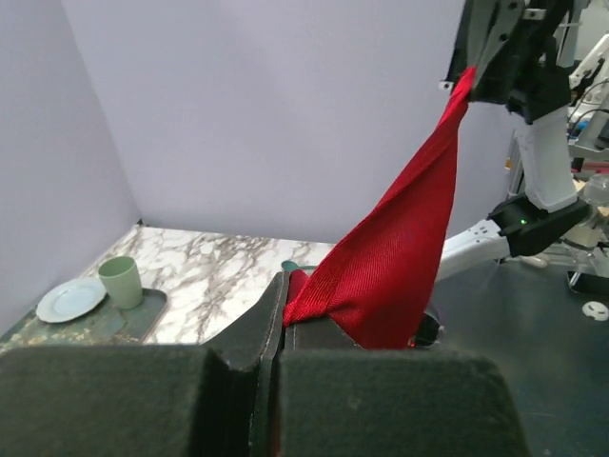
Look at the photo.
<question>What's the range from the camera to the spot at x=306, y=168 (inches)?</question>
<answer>37.3 in.</answer>
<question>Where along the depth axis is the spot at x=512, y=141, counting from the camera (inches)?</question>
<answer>Looks like 32.0 in.</answer>
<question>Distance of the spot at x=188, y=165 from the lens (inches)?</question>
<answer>The depth is 40.4 in.</answer>
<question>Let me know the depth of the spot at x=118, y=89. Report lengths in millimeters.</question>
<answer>Roughly 946 mm.</answer>
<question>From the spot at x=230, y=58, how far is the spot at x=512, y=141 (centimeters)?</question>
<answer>Looks like 65.3 cm.</answer>
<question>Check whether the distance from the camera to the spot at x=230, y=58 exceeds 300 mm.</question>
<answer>yes</answer>
